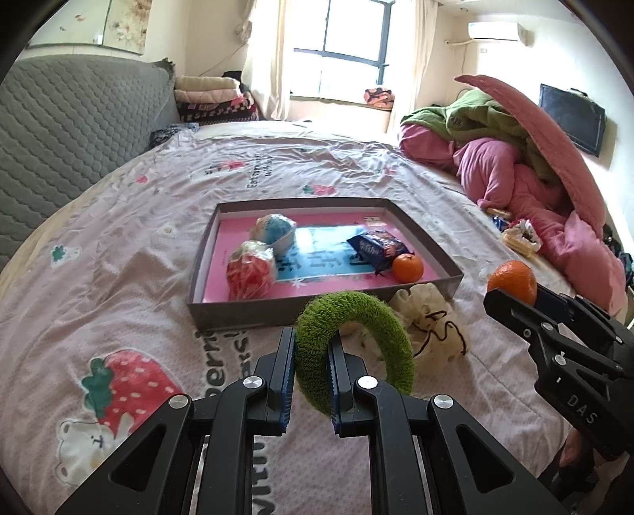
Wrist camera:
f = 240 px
| shallow grey tray position in the image | (241,312) |
| the dark blue snack packet depth estimate | 11.5 inches |
| relative depth the point at (353,187) wrt the point at (157,350) | 14.2 inches |
| d(the point at (165,345), the point at (303,119)) | 112.2 inches |
| estimated 3D distance, the point at (416,355) to the cream drawstring pouch at (431,329) | 1.1 inches |
